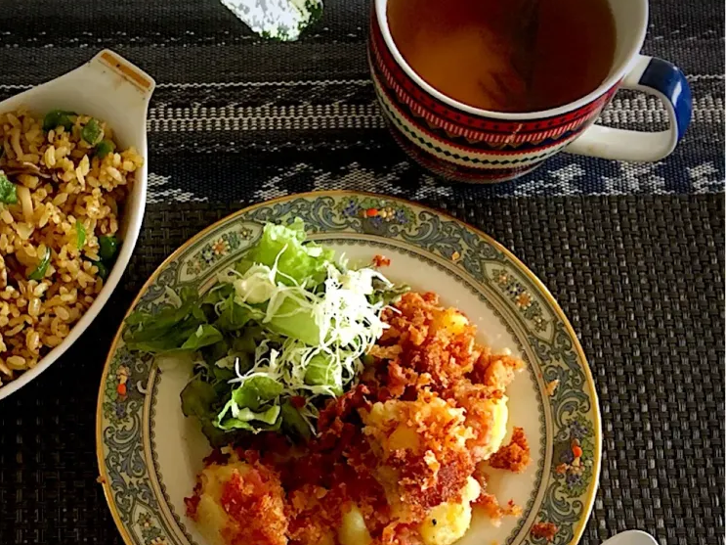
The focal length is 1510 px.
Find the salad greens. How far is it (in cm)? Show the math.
Position in the image: (269, 336)
Opposite edges: (182, 393), (381, 276)
Span in pixels = sqrt((381 - 182)**2 + (393 - 276)**2) = 231 px
True span ~ 9.1 cm
Depth = focal length * true span / span in pixels = 1510 * 9.1 / 231 = 59.5 cm
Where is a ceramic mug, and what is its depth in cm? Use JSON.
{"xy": [540, 129], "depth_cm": 57.4}
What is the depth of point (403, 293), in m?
0.612
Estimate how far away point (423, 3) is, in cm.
60.4
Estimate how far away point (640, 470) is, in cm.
62.0
